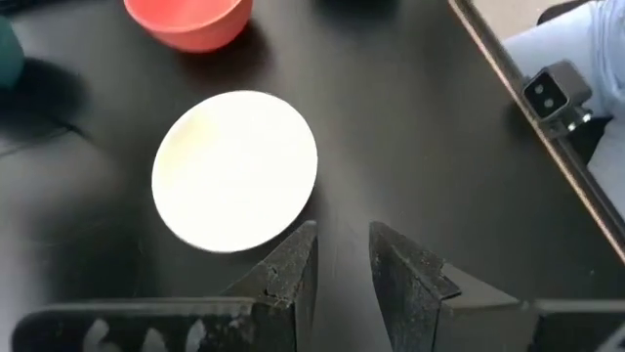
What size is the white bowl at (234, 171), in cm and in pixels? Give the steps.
Actual span: about 15.1 cm
Edge pixels: (180, 237), (289, 104)
Span in the image = sqrt((289 - 180)^2 + (237 - 104)^2) = 172 px
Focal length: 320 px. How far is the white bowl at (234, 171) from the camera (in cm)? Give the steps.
Distance from the camera = focal length * actual span / span in the image = 320 * 15.1 / 172 = 28.1 cm
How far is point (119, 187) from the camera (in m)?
0.359
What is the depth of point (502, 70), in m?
0.375
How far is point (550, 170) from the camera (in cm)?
33.5
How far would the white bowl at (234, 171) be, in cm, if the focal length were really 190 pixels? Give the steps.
Distance from the camera = focal length * actual span / span in the image = 190 * 15.1 / 172 = 16.7 cm
